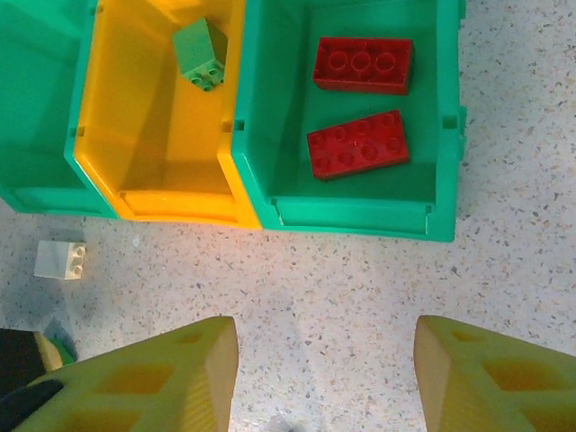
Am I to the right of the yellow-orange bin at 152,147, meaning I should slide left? Yes.
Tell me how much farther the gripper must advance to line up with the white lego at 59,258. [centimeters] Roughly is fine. Estimated 22cm.
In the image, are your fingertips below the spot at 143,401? No.
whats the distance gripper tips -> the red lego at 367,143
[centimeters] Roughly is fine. 18cm from the fingertips.
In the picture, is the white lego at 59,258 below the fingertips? No.
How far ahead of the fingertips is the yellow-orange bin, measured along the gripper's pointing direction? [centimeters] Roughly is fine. 24cm in the pointing direction.
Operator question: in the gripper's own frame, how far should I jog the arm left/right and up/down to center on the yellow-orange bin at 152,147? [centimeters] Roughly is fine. Move 13cm left and 5cm down.
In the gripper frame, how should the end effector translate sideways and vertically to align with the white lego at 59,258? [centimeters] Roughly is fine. The gripper should go 23cm left and 14cm down.
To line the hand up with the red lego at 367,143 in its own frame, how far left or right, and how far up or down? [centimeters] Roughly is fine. You'd move 3cm right and 2cm down.
